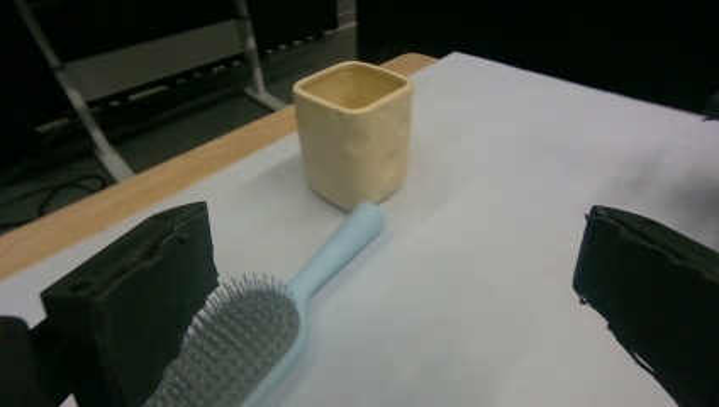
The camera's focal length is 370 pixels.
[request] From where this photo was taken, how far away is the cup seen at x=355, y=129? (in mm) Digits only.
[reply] 285
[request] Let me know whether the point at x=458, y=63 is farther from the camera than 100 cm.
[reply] No
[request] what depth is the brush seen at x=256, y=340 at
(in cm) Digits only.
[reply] 23.3
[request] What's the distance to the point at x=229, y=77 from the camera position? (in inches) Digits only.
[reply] 84.5
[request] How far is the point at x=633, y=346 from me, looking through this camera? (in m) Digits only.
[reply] 0.076
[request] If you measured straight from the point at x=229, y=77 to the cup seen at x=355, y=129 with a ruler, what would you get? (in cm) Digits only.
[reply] 212.3
